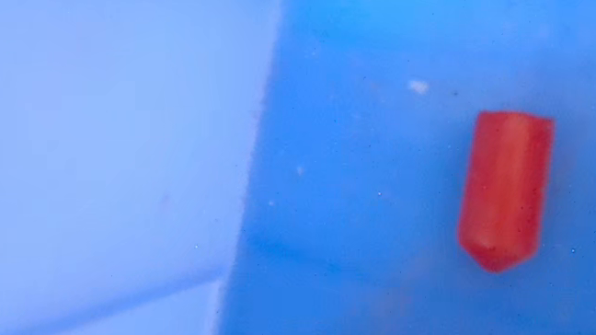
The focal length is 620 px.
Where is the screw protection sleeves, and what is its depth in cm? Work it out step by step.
Pixel: (505, 189)
Endpoints: (492, 272), (518, 112)
Apparent size = √((518 − 492)² + (272 − 112)²) = 162 px
Real size ≈ 2.2 cm
Distance = focal length × real size / apparent size = 620 × 2.2 / 162 = 8.4 cm
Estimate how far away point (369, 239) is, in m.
0.102
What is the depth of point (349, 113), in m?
0.102
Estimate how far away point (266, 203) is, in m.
0.109
